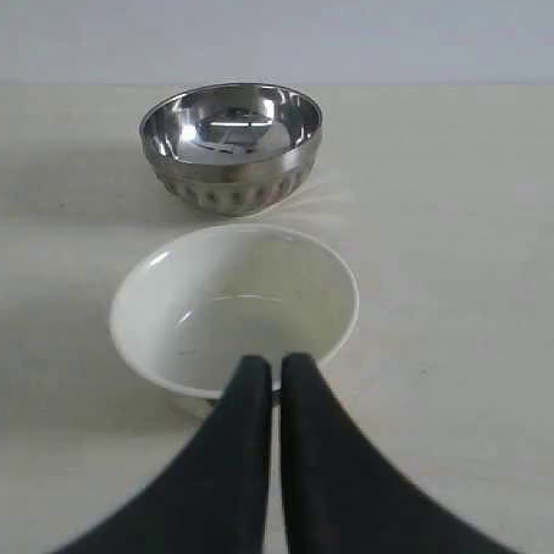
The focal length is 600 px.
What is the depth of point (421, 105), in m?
0.617
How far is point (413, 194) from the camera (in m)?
0.481
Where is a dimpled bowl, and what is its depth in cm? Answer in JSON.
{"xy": [231, 143], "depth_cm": 49.6}
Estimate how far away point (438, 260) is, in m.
0.412
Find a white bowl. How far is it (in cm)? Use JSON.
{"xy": [234, 306], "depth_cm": 37.6}
